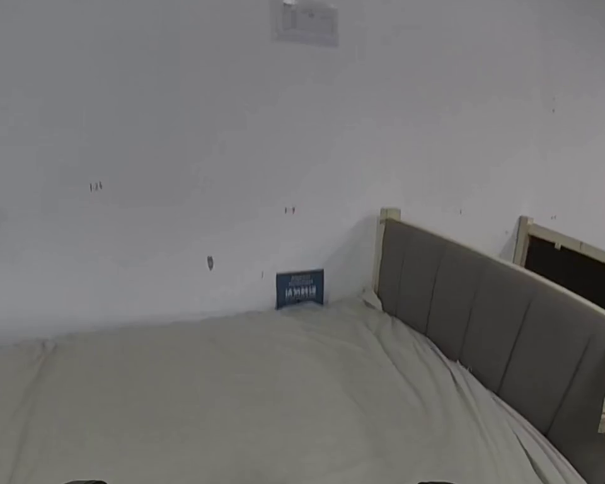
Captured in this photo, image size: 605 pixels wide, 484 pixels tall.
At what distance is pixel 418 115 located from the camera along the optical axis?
50.63 inches

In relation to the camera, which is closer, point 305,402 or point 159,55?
point 305,402

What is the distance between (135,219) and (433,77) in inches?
46.70

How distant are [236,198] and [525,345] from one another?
0.90 metres

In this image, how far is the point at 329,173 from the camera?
1222mm

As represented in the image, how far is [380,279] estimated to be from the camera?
122.8cm

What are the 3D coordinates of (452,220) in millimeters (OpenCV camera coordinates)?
(622, -109, 1436)

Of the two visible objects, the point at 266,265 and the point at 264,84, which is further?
the point at 266,265

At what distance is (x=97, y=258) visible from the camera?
101.5cm

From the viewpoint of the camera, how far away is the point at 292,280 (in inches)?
49.60

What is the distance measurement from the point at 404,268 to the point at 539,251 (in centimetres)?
91.7

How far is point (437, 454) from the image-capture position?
0.55 metres

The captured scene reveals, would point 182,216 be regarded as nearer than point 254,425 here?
No

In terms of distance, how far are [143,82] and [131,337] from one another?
78.2 centimetres

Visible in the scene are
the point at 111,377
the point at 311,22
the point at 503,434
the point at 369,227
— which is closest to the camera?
the point at 503,434

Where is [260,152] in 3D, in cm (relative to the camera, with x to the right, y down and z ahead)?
(-12.7, -29.0, 113.2)

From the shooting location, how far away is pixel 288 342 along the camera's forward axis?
96.9 centimetres

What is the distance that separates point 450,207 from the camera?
1.42 meters

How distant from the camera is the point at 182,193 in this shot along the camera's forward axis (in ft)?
3.53

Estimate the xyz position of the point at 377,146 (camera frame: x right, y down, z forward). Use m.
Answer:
(0.269, -0.347, 1.261)

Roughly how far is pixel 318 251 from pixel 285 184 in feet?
0.87

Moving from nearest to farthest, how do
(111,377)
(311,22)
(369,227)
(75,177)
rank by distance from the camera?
1. (111,377)
2. (75,177)
3. (311,22)
4. (369,227)

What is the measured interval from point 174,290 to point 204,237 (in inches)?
7.95
